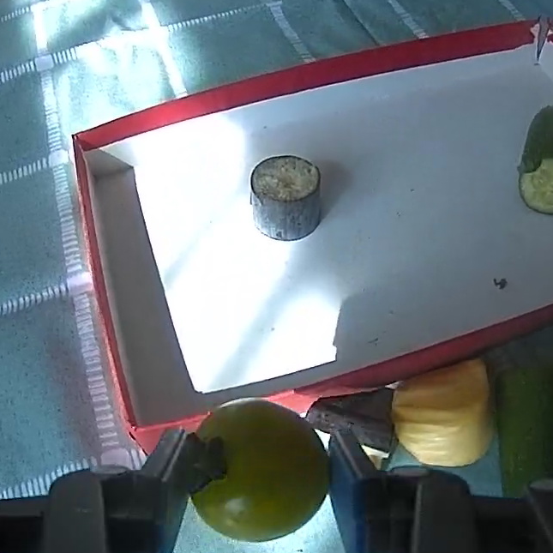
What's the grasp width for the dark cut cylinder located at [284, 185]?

1.3 in

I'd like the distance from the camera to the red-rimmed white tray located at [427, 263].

12.3 in

